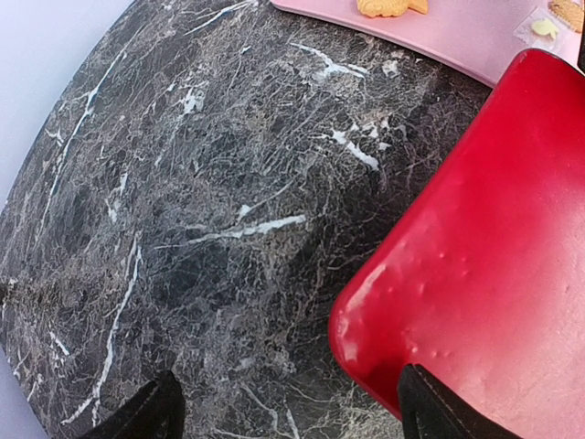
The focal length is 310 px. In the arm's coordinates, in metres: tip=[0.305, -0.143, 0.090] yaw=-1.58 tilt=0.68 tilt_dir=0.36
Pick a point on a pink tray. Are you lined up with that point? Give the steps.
Pink tray: pixel (466, 34)
Where the gripper would land if it went straight down: (332, 342)
Offset right in the picture: about 0.118 m
Offset up in the picture: about 0.206 m
Picture right, in the arm's axes = (cos(yaw), sin(yaw)) = (cos(-1.58), sin(-1.58)) = (-0.009, -1.000)
Picture up, in the arm's axes = (-sin(yaw), cos(yaw)) = (1.000, -0.009)
Move = offset right * picture right + offset up * picture up = 0.118 * (-0.009, -1.000) + 0.206 * (1.000, -0.009) = (0.205, -0.120) m
New position = tip + move = (0.305, -0.143) + (0.205, -0.120) = (0.510, -0.263) m
Length of the move = sqrt(0.205^2 + (-0.120)^2) = 0.238 m
Lined up (within 0.02 m)? 0.238 >= 0.02, so no
